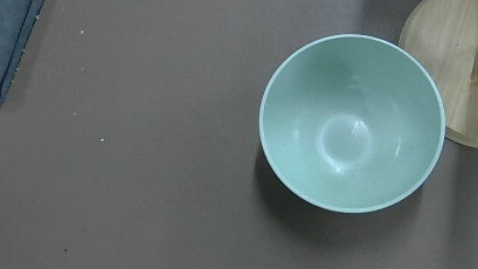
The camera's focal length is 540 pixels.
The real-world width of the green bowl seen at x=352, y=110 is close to 134 mm.
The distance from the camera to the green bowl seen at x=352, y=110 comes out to 441 mm.
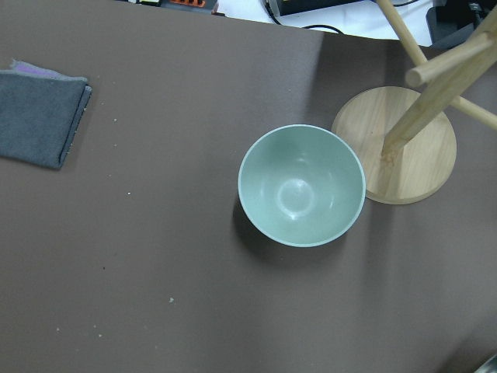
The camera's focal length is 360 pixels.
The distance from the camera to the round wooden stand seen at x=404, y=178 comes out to 426 mm.
